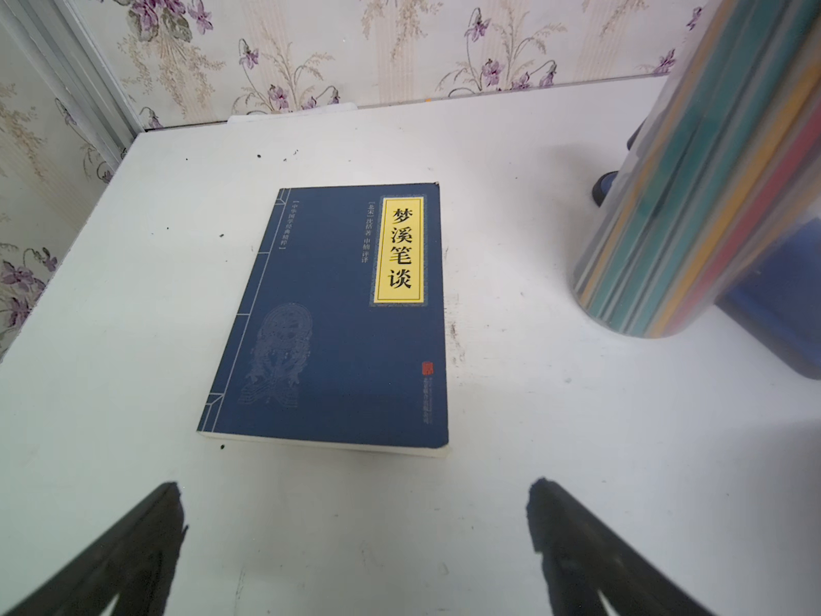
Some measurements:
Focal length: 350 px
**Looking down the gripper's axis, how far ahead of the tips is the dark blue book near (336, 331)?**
11.4 cm along the approach axis.

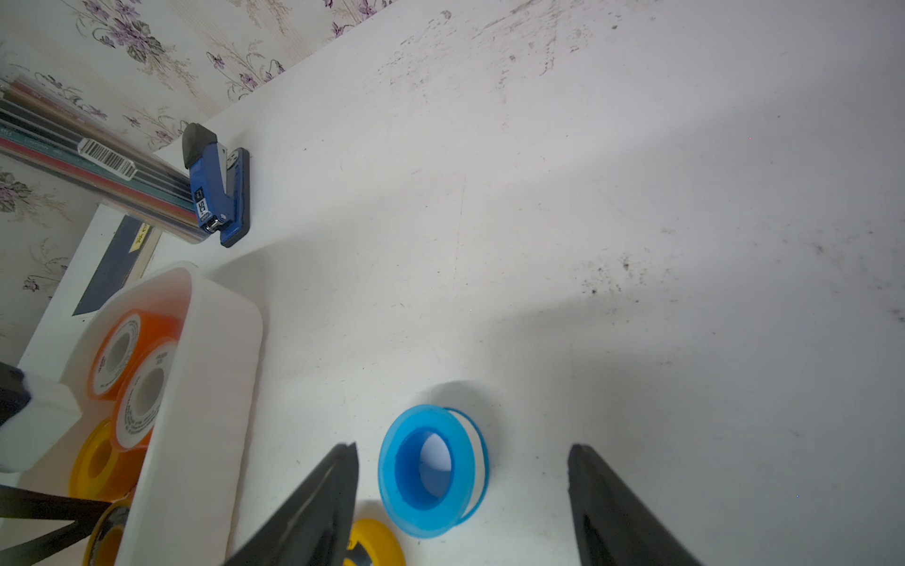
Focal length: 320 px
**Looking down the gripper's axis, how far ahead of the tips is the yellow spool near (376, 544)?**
2.6 cm along the approach axis.

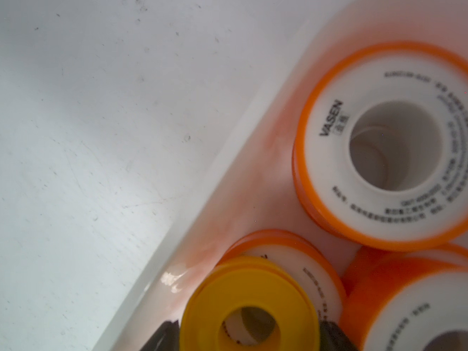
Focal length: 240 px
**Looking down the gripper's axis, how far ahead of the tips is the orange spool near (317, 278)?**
1.6 cm along the approach axis.

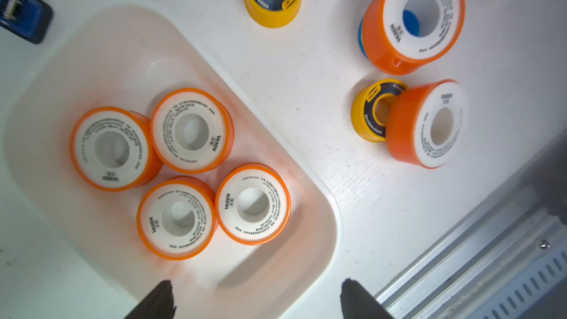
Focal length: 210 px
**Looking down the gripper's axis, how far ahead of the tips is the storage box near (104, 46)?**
12.5 cm along the approach axis.

